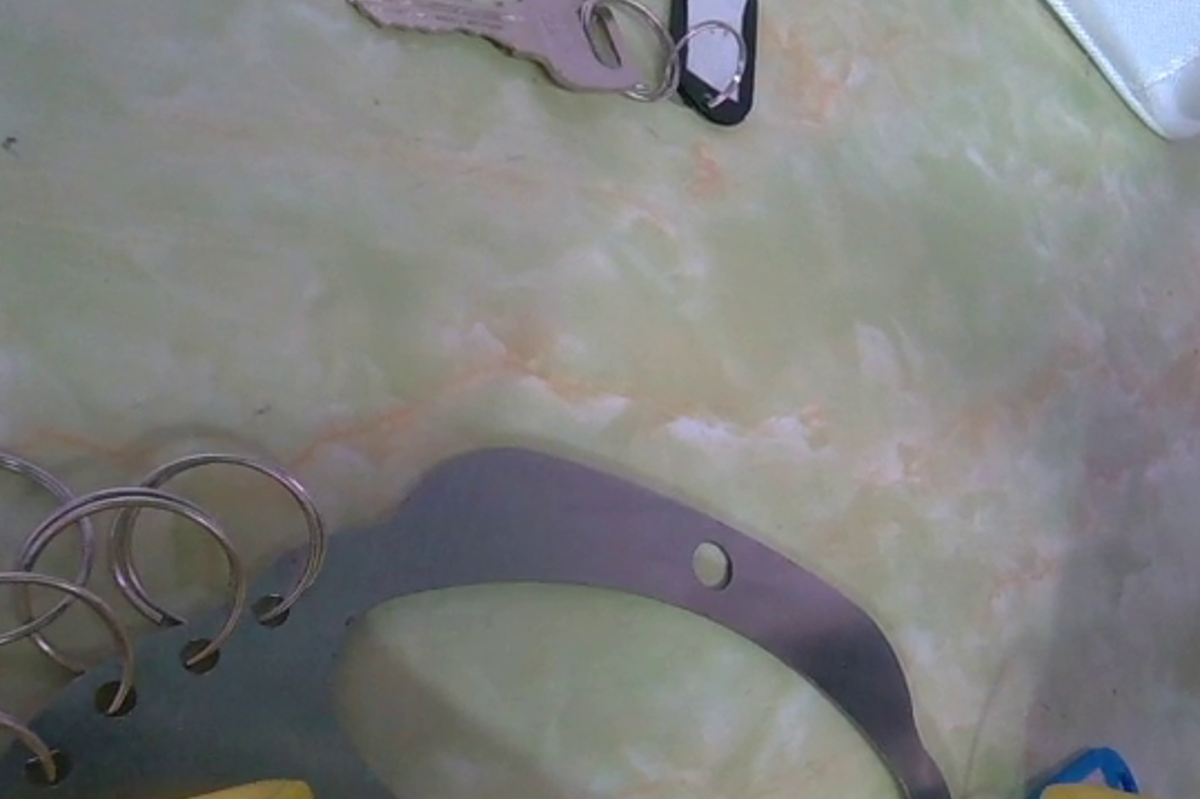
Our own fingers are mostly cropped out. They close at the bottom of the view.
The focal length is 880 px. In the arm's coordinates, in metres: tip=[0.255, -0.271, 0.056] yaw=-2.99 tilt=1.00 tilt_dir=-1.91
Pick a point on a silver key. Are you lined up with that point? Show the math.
Silver key: pixel (542, 27)
Going straight down, the gripper lands at: (503, 776)
Offset right in the image ≈ -0.007 m (measured parallel to the ground, though from here the point appears right of the landing spot)
Offset up in the image ≈ 0.133 m
Image right, in the arm's axes = (cos(yaw), sin(yaw)) = (cos(-2.99), sin(-2.99)) = (-0.989, -0.151)
Image up, in the arm's axes = (-sin(yaw), cos(yaw)) = (0.151, -0.989)
Move = offset right * image right + offset up * image up = -0.007 * (-0.989, -0.151) + 0.133 * (0.151, -0.989) = (0.027, -0.130) m
Target = tip + move = (0.255, -0.271) + (0.027, -0.130) = (0.282, -0.401) m
Length of the move = sqrt(0.027^2 + (-0.130)^2) = 0.133 m
Lined up (within 0.02 m)? 0.133 >= 0.02, so no
